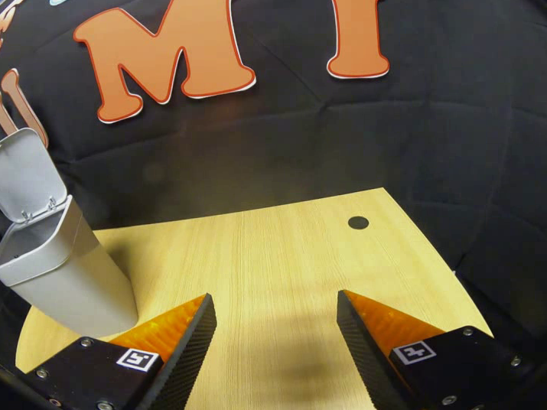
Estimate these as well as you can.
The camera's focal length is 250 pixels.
Q1. How far is the surface at (361, 223) from me, looking through this camera?
A1. 62.6 centimeters

Q2. In this image, which is closer: the garbage bin near (70, 278) or the wooden desktop near (273, 255)?
A2. the garbage bin

Q3. Quick one: the surface at (122, 113) or the surface at (106, 194), which is farther out from the camera?
A3. the surface at (106, 194)

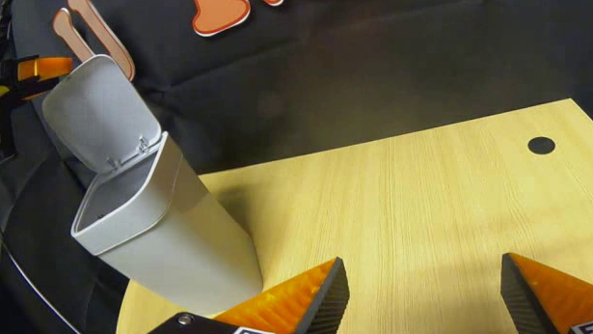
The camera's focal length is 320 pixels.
Q4. How far is the wooden desktop near (431, 229) from me, looking through this camera?
A4. 46.6 centimeters

Q5. In this image, which is closer: the surface at (473, 128) or the surface at (579, 261)?
A5. the surface at (579, 261)

Q6. Quick one: the surface at (571, 328) or the surface at (232, 237), which is farther out from the camera?
A6. the surface at (232, 237)

